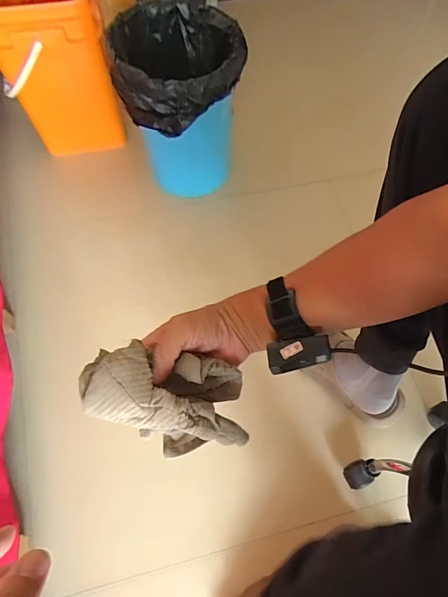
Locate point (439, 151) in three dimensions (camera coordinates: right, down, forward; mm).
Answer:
(277, -171, 505)

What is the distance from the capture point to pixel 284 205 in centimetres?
108.9

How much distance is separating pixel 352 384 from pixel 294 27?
50.24 inches

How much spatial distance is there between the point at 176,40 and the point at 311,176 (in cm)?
40.6

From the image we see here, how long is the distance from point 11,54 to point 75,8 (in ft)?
0.543

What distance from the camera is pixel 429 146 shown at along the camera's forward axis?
50.5cm

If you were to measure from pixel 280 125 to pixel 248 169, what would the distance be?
132mm

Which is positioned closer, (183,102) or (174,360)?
(174,360)

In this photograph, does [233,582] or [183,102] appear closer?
[233,582]

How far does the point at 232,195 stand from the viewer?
1052mm

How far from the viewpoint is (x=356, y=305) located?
1.281ft

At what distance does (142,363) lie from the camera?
1.323ft

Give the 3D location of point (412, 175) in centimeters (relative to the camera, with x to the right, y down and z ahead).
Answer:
(25.5, -14.8, 52.7)

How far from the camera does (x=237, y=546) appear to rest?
595 mm

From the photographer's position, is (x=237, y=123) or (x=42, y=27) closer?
(x=42, y=27)

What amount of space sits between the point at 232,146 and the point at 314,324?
0.710 meters

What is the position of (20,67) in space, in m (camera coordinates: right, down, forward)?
(-0.398, -0.436, 0.964)

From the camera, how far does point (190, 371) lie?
421mm

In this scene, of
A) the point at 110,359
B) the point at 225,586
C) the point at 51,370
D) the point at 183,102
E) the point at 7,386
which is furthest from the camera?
the point at 51,370

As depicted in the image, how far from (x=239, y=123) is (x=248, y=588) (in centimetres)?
99.7

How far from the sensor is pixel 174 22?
950mm

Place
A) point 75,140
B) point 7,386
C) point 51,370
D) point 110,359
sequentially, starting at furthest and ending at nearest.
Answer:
point 75,140 → point 51,370 → point 7,386 → point 110,359

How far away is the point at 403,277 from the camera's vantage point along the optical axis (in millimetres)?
360
